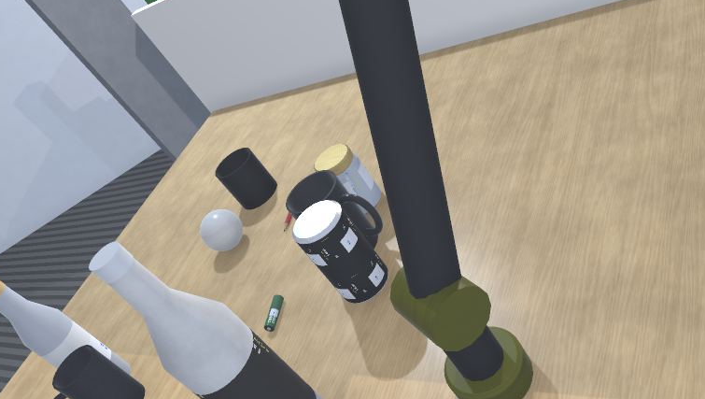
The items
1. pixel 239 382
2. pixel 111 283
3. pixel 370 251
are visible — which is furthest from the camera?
pixel 370 251

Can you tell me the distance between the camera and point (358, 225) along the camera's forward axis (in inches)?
31.90

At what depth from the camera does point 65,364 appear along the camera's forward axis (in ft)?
2.77

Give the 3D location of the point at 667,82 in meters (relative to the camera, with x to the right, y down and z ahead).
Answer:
(0.381, -0.141, 0.766)

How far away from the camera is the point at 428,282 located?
0.50 metres

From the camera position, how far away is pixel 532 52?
96.8 centimetres

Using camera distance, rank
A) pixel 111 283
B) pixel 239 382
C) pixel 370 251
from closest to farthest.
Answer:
pixel 111 283 → pixel 239 382 → pixel 370 251

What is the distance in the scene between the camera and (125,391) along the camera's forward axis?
842mm

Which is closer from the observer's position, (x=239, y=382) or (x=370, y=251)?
(x=239, y=382)

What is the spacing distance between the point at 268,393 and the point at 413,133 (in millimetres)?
295

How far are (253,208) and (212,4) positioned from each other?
0.45 m

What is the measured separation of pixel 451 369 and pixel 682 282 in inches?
8.78

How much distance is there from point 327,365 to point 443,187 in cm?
33.7

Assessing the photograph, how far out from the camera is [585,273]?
0.63 meters

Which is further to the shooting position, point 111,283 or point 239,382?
point 239,382

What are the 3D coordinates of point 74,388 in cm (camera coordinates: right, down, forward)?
(-34.9, 23.7, 79.8)

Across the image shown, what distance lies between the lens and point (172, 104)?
101.24 inches

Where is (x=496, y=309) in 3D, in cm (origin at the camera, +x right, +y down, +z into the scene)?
(15.0, 11.5, 65.8)

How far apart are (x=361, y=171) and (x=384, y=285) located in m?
0.18

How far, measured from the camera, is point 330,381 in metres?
0.71

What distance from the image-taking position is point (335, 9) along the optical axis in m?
1.15

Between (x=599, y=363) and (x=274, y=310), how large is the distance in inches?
16.58
